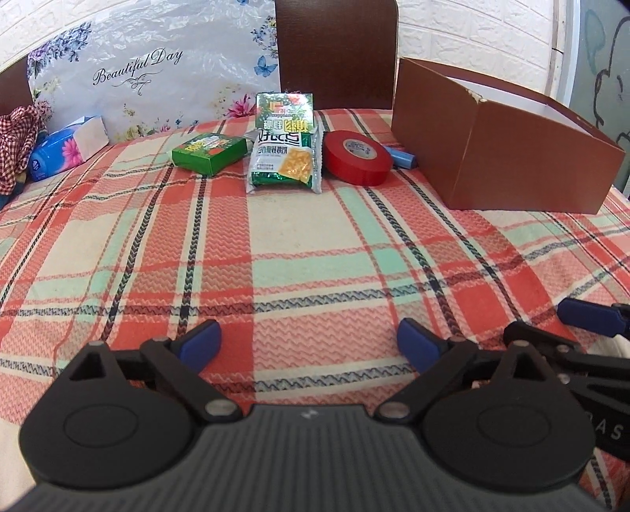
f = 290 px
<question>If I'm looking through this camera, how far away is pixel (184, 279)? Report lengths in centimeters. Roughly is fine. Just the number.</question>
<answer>17</answer>
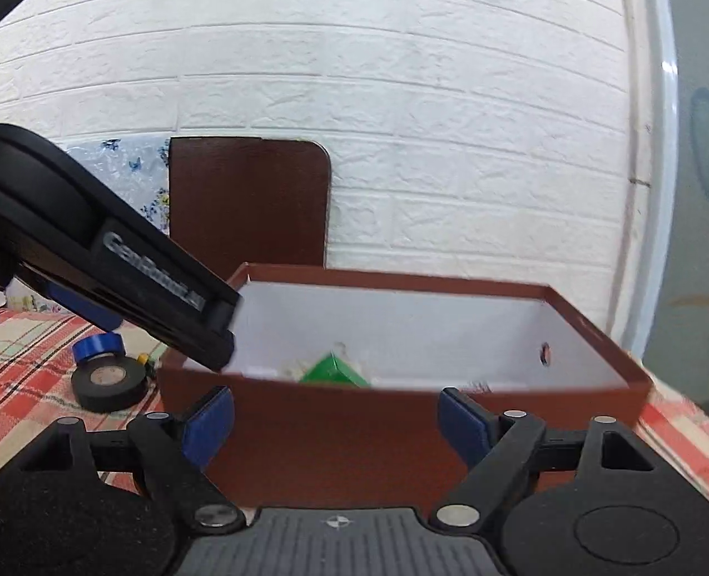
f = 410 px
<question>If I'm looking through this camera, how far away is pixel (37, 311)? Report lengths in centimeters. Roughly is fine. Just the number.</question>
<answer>50</answer>
